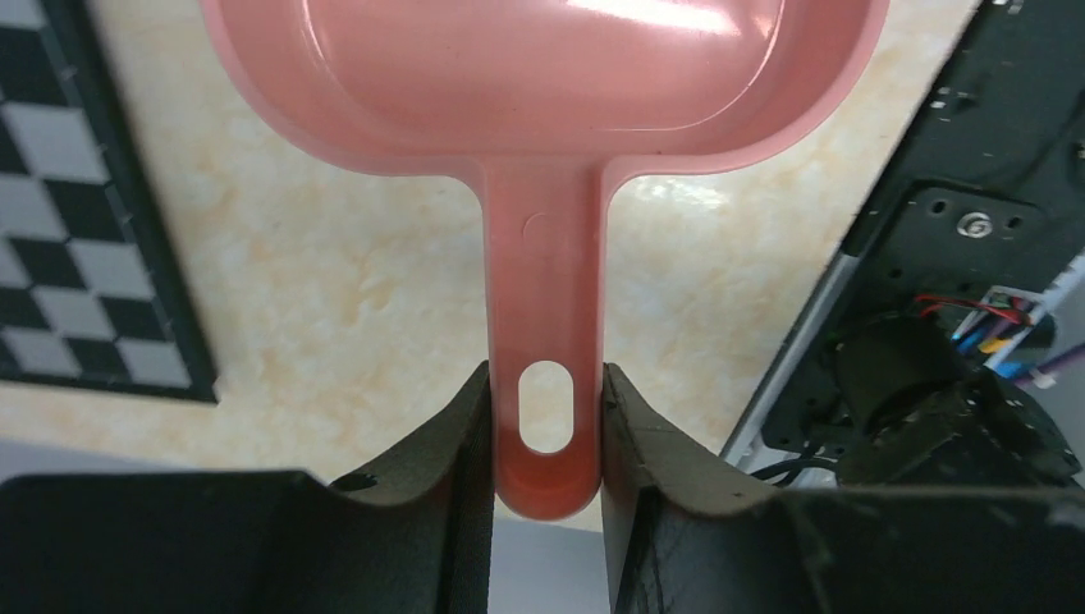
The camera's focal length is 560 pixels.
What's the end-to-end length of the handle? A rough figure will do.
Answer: Approx. 3 inches
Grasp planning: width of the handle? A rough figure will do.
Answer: Approx. 1 inch
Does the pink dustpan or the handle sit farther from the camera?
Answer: The pink dustpan
